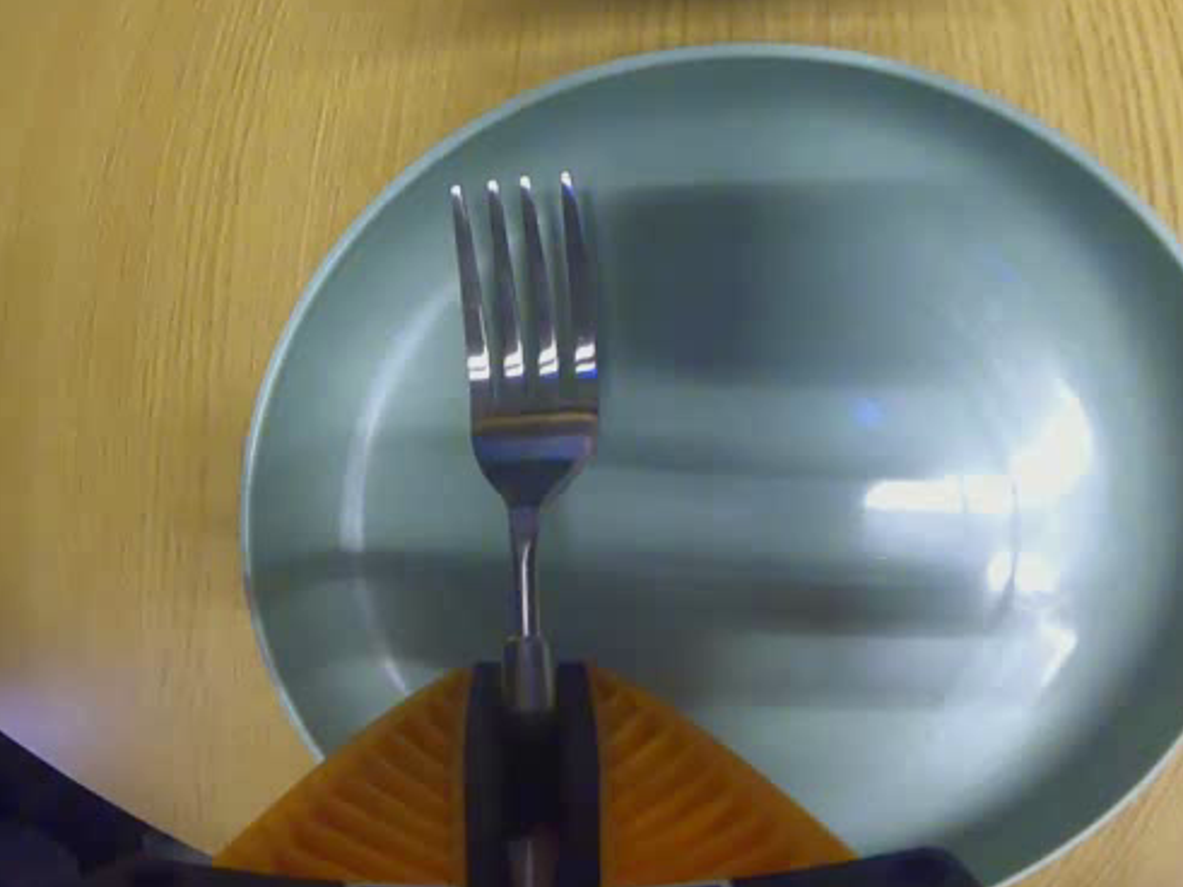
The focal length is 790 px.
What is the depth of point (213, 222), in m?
0.212
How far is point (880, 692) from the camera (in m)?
0.142
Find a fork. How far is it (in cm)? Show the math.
Location: (536, 372)
Opposite edges: (476, 453), (596, 442)
Apparent span = √((596 - 476)² + (453 - 442)²) = 121 px
Actual span ≈ 2.3 cm
Depth = focal length × actual span / apparent span = 790 × 2.3 / 121 = 15.0 cm
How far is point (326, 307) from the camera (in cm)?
16.3
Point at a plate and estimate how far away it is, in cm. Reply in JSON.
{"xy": [911, 524], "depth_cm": 14.3}
